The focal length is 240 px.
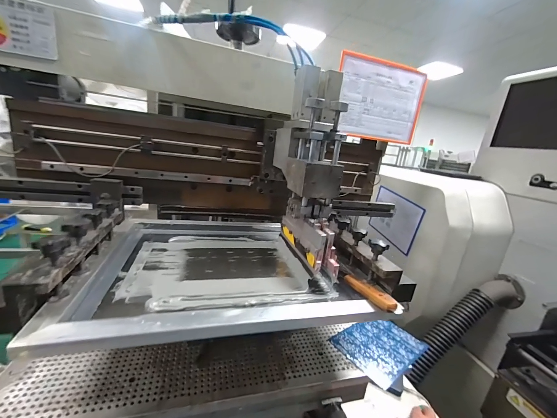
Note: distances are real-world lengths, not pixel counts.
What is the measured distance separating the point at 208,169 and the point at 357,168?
497 millimetres

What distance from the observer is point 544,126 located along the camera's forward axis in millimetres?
858

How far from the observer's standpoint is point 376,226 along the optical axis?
4.124ft

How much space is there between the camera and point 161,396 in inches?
15.11

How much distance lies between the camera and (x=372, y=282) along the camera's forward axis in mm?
479

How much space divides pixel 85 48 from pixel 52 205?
3.060ft

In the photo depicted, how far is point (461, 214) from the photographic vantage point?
0.883 metres

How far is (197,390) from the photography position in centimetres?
39.7

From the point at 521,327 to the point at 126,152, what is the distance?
140.4 centimetres

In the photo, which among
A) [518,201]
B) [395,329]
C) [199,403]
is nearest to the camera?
[199,403]

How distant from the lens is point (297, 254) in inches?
20.45

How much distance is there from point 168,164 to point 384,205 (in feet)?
2.361

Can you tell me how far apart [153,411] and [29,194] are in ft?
1.893

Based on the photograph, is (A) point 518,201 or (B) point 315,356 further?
(A) point 518,201

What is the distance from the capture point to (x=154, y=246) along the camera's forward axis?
1.795 ft

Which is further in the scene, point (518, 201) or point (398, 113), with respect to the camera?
point (518, 201)

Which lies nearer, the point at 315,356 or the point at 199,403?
the point at 199,403

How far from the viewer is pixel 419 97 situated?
80.2 centimetres

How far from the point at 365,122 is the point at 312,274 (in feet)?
1.792

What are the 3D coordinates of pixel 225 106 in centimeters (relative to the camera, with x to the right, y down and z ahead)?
(-14.6, -28.3, 67.6)

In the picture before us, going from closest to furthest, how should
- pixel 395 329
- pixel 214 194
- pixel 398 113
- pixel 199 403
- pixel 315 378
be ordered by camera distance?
pixel 199 403
pixel 315 378
pixel 395 329
pixel 214 194
pixel 398 113

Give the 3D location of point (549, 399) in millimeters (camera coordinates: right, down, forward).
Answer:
(723, 510, 656)

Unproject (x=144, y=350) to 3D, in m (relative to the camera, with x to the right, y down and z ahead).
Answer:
(-0.250, 0.263, 0.454)
